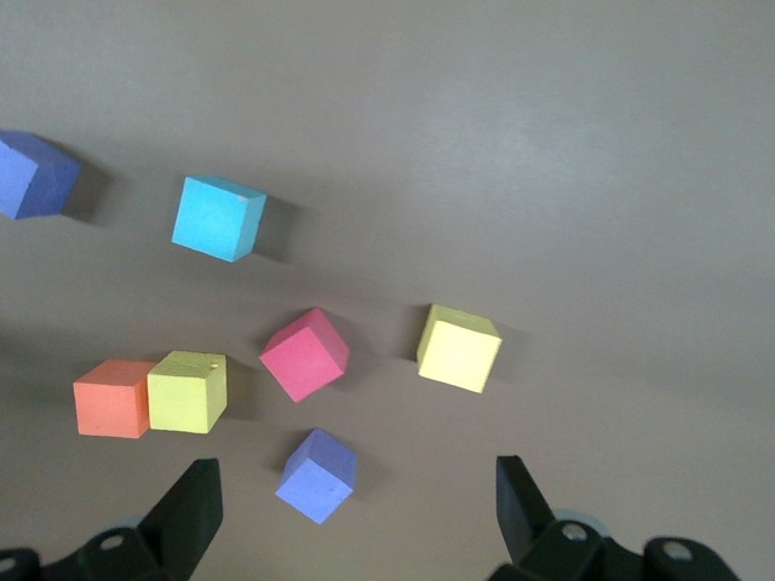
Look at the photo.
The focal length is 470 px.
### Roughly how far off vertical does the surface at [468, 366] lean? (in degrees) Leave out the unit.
89

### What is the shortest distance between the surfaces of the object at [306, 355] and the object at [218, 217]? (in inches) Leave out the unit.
3.1

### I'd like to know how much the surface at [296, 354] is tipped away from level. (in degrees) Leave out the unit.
1

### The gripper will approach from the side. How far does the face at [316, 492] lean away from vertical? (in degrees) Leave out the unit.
89

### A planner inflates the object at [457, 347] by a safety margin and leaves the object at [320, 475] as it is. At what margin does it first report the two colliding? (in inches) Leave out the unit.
5.5

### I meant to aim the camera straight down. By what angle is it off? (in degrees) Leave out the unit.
15

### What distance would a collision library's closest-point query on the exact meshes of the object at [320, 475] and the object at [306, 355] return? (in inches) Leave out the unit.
2.6

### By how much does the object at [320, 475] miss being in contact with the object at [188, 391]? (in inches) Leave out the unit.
3.4

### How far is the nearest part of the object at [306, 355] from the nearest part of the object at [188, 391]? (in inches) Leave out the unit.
2.3

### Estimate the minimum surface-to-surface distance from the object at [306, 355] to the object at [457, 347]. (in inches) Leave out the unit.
2.7

